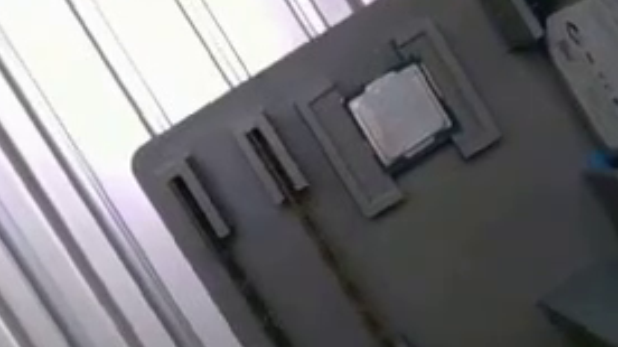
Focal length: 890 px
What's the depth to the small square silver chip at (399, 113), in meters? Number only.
0.355
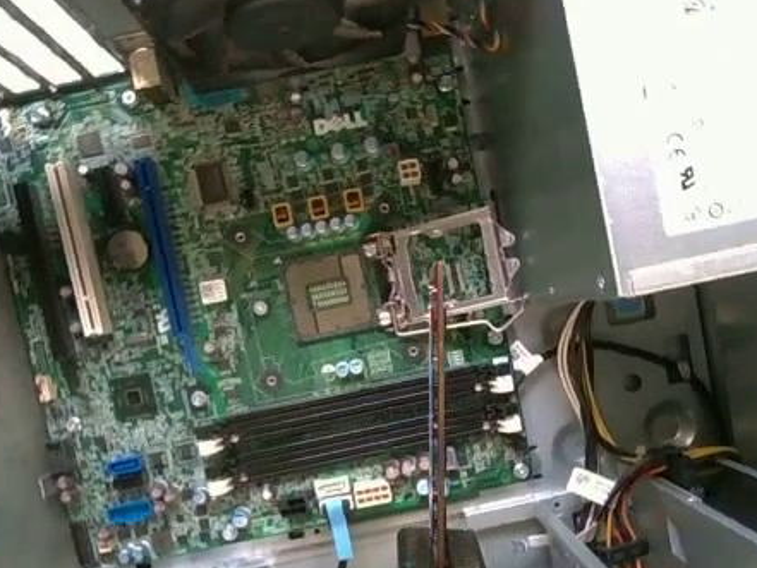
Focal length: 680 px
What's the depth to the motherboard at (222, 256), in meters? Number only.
0.348
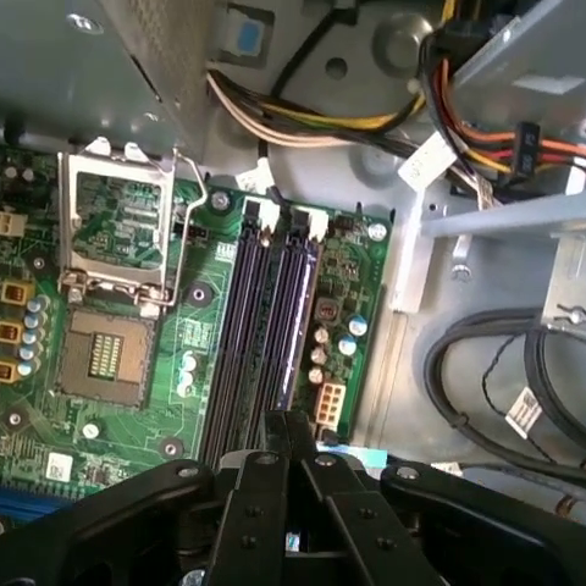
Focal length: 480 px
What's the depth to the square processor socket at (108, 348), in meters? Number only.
0.224
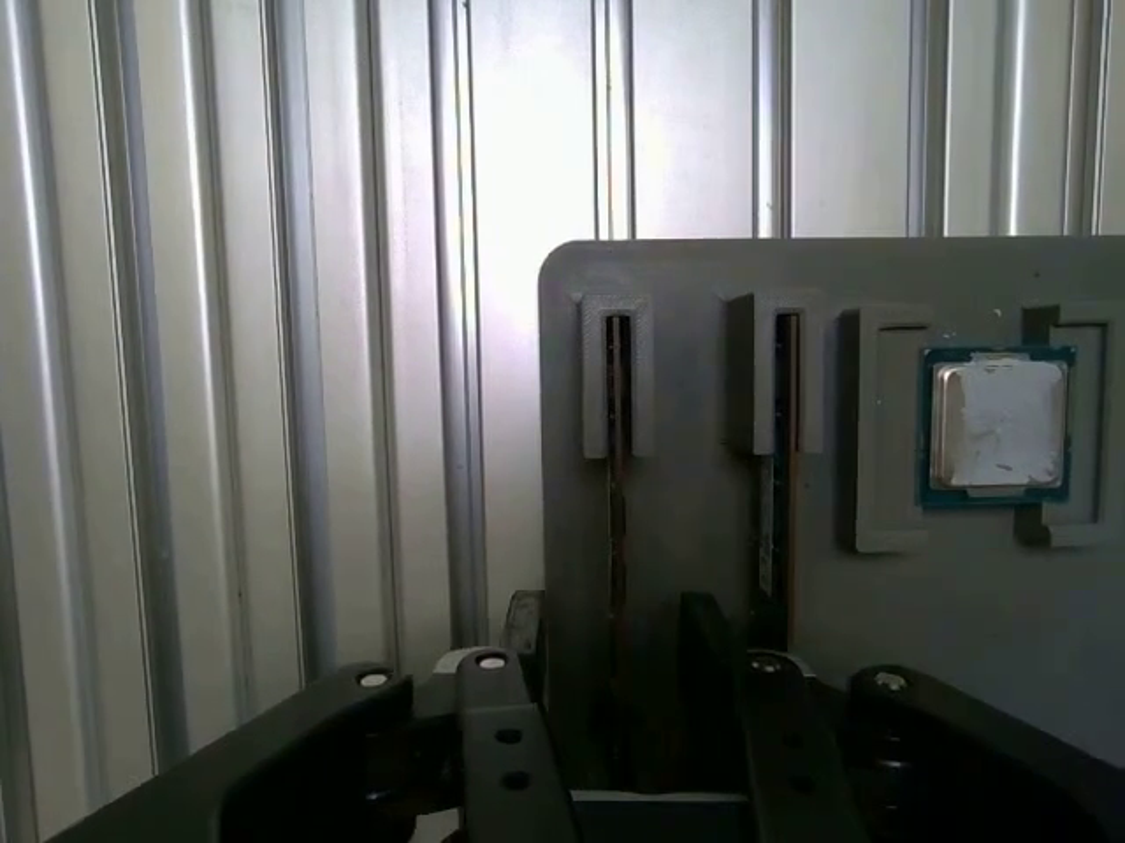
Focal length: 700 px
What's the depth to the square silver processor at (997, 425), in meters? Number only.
0.158
